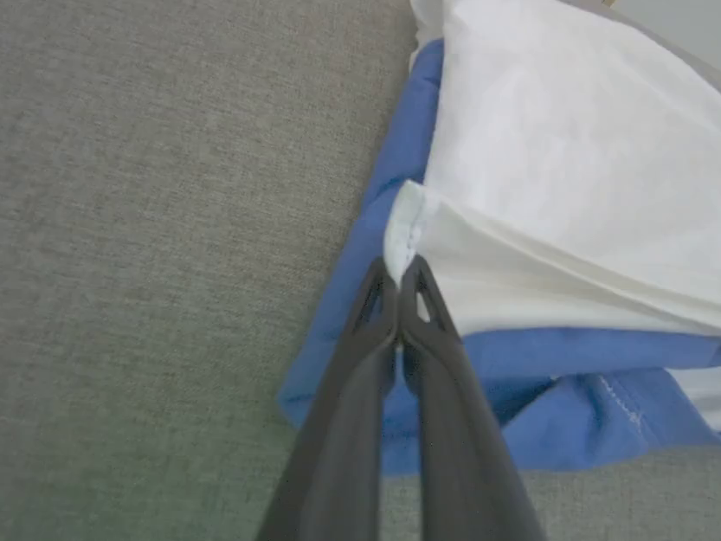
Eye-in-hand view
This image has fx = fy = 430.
How far is the point at (141, 227) away from the point at (264, 32), in metres? Leave out the unit.
Answer: 0.095
Say the depth of the point at (141, 227). Use metres. Leave out the unit.
Answer: 0.124
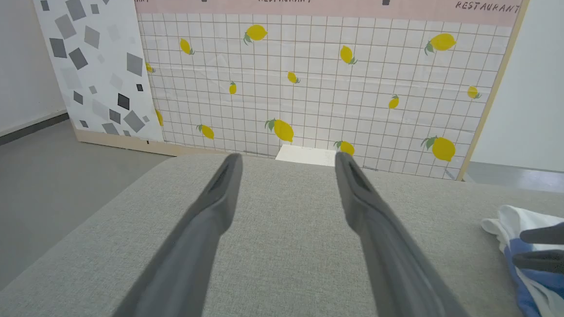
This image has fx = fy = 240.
How far is the point at (58, 117) away from the point at (55, 87), in metres? Leave out the unit.
Answer: 0.200
Say the depth of the point at (413, 165). Use metres. Leave out the unit.
Answer: 0.934
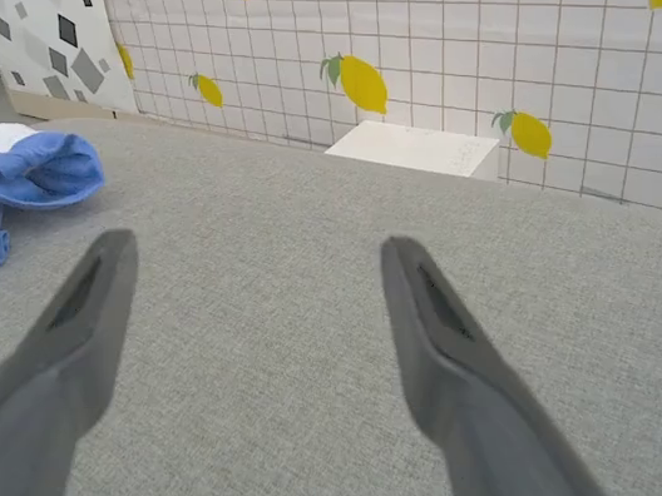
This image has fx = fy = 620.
How far is the point at (275, 221) away from the point at (400, 74), in metres? Leave out the unit.
Answer: 0.647
Say the depth of the point at (653, 170). Use metres. Leave out the unit.
Answer: 0.847
